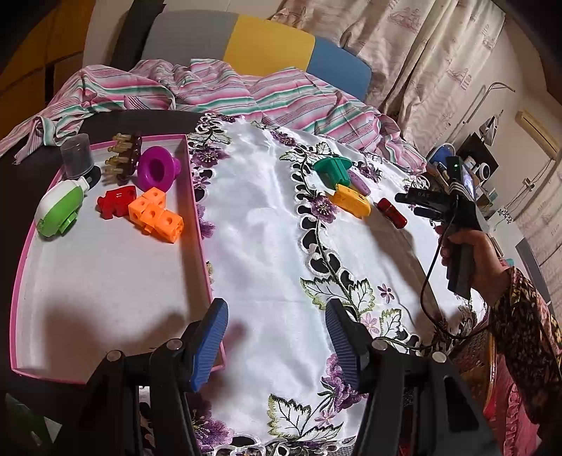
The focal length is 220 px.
Prompt: Point (137,174) vs the green peg at (334,168), which is nearer the lens?
Response: Point (137,174) is nearer.

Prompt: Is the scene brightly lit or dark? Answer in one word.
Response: Bright

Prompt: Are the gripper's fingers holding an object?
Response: No, they're empty.

Prompt: Is it the case that the embroidered cloth at (267,246) lies farther from the camera than the pink tray at (158,280)? Return a boolean.
Response: true

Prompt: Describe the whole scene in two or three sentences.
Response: A table is covered with a white cloth decorated with flowers and leaves, and a pink-rimmed white tray on the left holds several small colourful objects. A few more small objects lie on the cloth, while a person on the right holds a black hand-held device with a cable. Black gripper fingers with blue pads reach in from the bottom, and striped fabric and curtains are in the background.

Prompt: Could you check which is nearer to the camera, the red block at (116,202) or the point at (158,168)?
Response: The red block is the nearer one.

